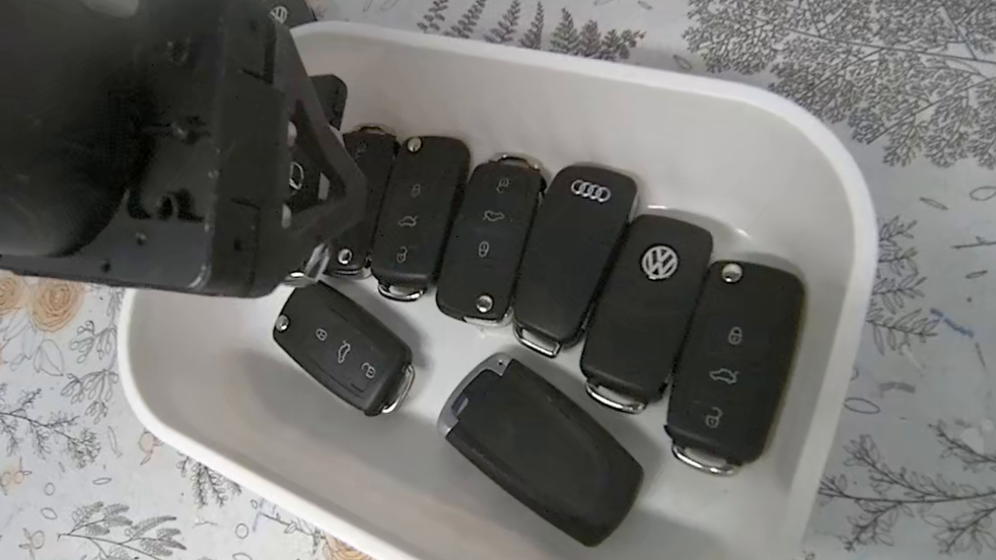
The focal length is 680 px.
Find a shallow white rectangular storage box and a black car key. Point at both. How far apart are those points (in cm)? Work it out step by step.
Shallow white rectangular storage box: pixel (731, 159), depth ≈ 22.9 cm
Black car key: pixel (650, 290), depth ≈ 24.7 cm
Gap in the image plane ≈ 4.6 cm
Depth gap = 24.7 - 22.9 = 1.8 cm
Straight-line distance = sqrt(gap in the image plane^2 + depth gap^2) = sqrt(4.6^2 + 1.8^2) = 4.9 cm
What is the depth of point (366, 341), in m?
0.281
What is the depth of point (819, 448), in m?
0.178
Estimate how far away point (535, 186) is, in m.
0.277
